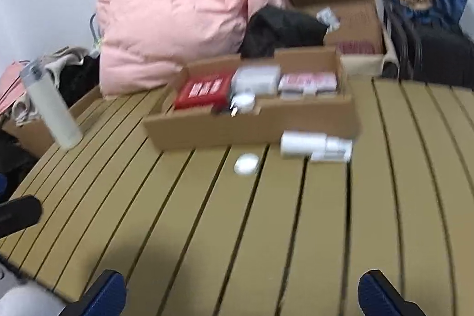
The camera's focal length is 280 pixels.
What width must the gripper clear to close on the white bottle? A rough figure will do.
about 4 cm
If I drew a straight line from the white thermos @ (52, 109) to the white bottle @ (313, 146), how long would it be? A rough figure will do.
about 52 cm
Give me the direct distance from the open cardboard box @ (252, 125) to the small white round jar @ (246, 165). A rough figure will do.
about 5 cm
